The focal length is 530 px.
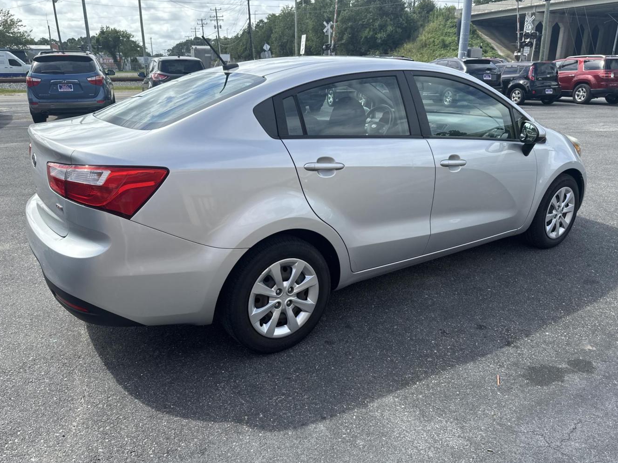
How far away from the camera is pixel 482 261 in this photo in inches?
177

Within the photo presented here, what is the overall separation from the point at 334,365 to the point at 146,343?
1.15 meters

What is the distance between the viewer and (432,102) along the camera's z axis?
364 cm

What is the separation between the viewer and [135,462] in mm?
2270

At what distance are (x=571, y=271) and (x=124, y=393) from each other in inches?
138

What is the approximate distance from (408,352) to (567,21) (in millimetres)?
61542

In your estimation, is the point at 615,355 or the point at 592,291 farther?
the point at 592,291

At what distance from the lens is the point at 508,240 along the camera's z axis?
496 cm

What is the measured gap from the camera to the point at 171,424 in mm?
2501

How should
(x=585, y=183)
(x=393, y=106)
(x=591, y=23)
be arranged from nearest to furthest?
(x=393, y=106)
(x=585, y=183)
(x=591, y=23)

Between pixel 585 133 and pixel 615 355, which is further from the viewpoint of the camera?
pixel 585 133

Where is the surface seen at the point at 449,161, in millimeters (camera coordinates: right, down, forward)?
(947, -470, 3557)

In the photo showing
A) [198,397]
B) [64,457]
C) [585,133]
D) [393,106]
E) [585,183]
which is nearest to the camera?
[64,457]

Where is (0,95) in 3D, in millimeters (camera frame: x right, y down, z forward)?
(-14084, -6211, 24165)

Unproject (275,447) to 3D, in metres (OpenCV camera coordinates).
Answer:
(-0.15, 0.98, 2.37)

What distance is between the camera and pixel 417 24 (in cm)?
7229

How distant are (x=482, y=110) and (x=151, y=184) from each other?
2.62 metres

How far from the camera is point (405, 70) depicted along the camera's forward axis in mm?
3536

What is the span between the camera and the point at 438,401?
268cm

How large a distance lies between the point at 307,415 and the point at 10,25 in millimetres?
73730

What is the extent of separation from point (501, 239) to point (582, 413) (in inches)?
101

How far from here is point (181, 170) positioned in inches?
99.6
